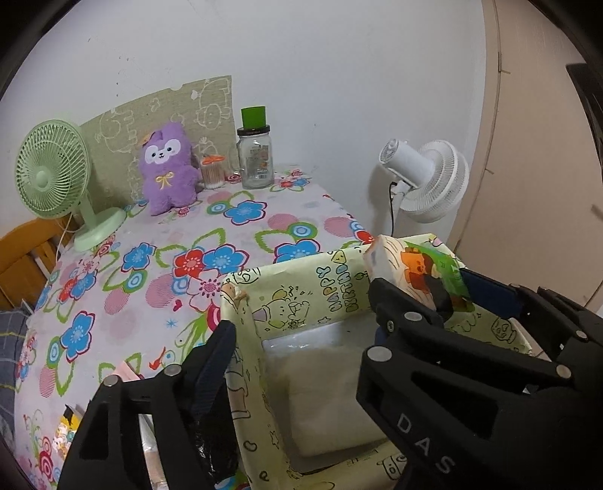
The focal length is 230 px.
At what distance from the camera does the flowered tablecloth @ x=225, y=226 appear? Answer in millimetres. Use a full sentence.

Seen from the camera, the flowered tablecloth @ x=225, y=226 lies at a depth of 389 mm.

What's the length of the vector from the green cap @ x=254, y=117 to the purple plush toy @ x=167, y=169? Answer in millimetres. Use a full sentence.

The green cap @ x=254, y=117 and the purple plush toy @ x=167, y=169 sit about 216 mm from each other.

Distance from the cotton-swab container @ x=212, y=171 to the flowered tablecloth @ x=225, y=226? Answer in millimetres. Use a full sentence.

Between the flowered tablecloth @ x=225, y=226 and the cotton-swab container @ x=212, y=171, the distance is 202 mm.

